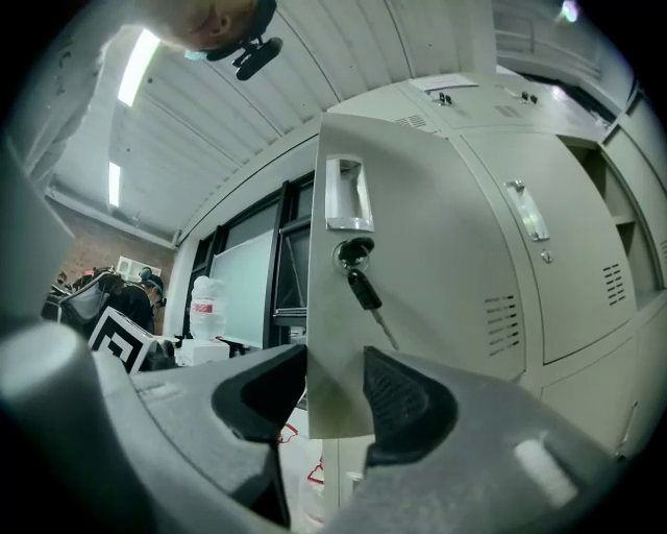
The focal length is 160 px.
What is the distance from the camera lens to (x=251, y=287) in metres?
1.629

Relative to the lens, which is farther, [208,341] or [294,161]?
[294,161]

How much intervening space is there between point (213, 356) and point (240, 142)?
7.328 feet

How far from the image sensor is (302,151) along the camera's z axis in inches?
55.77

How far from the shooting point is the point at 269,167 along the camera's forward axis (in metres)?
1.564

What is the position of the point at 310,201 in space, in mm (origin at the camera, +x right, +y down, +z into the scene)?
(-280, -743, 1716)

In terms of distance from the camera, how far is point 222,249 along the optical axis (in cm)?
243.3

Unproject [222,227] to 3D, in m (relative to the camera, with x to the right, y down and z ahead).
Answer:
(-2.097, -0.727, 2.547)

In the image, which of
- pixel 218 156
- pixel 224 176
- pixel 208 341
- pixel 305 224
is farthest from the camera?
pixel 224 176

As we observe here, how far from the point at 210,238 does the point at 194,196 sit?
38.07 inches

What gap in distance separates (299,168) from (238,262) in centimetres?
142.7

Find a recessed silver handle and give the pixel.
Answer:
[347,192]

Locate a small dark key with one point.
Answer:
(359,276)

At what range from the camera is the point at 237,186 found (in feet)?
5.871

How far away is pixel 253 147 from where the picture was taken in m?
1.548

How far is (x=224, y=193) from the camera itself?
1939mm

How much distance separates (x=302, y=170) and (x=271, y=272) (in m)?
1.220

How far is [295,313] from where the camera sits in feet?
3.903

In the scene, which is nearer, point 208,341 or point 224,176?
point 208,341
